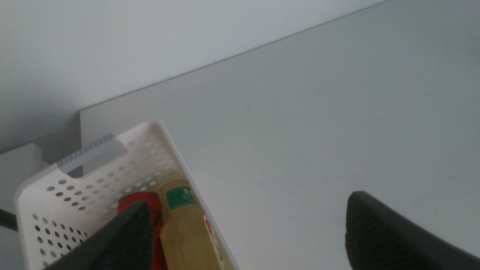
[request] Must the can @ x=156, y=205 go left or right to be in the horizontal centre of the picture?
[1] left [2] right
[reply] 2
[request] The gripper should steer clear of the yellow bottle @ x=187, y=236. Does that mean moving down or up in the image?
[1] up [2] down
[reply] 1
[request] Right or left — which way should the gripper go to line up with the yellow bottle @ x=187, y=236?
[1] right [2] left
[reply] 2
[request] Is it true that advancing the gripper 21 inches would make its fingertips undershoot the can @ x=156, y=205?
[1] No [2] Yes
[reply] 1
